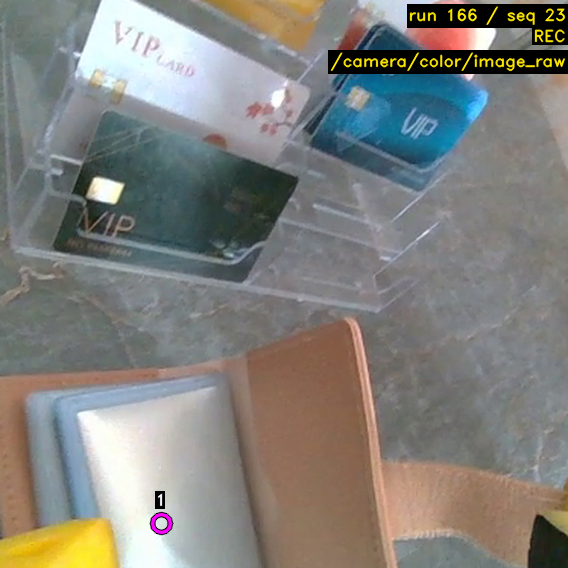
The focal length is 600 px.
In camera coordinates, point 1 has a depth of 181 millimetres.
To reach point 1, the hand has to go left.
